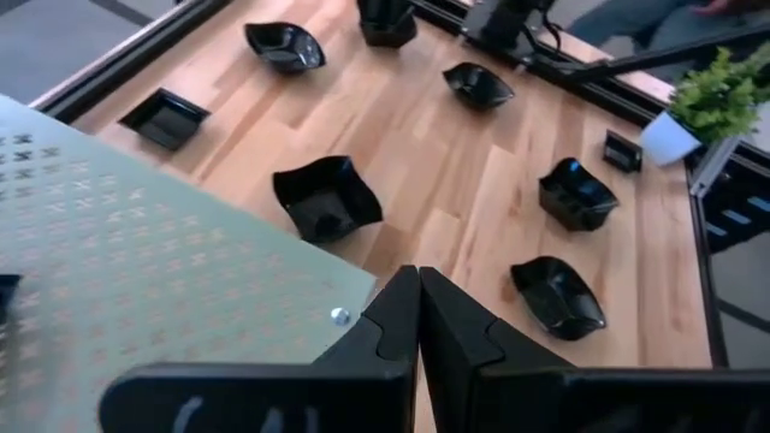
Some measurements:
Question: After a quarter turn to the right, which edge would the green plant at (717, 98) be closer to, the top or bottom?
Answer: bottom

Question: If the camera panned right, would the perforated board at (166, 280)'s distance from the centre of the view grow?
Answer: yes

